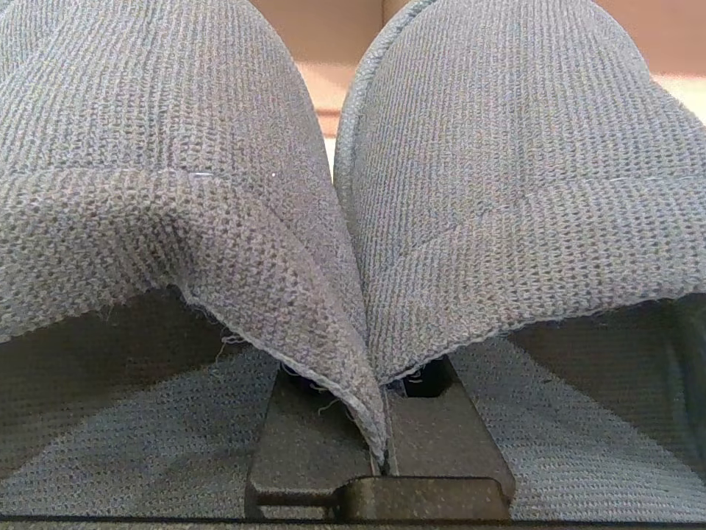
<question>Pixel (x=290, y=25): less than 20 inches from camera?</question>
<answer>No</answer>
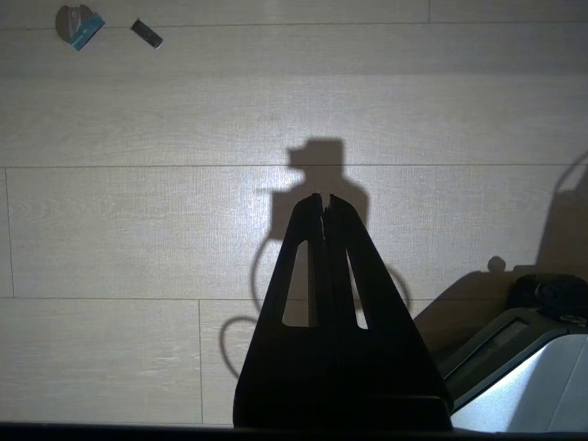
<question>The floor at (x=109, y=214): less than 56 inches from camera?</question>
<answer>Yes</answer>
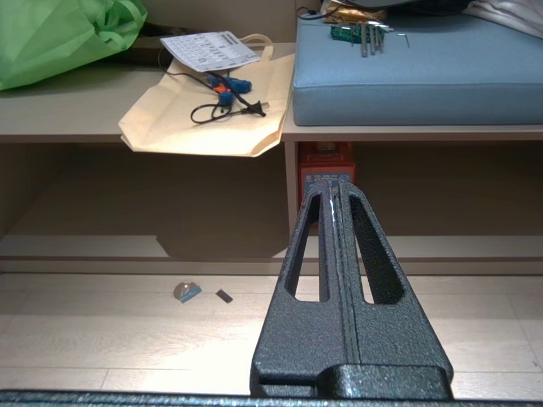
<question>The shoe shelf at (x=475, y=247): less than 70 inches from camera?</question>
<answer>Yes</answer>
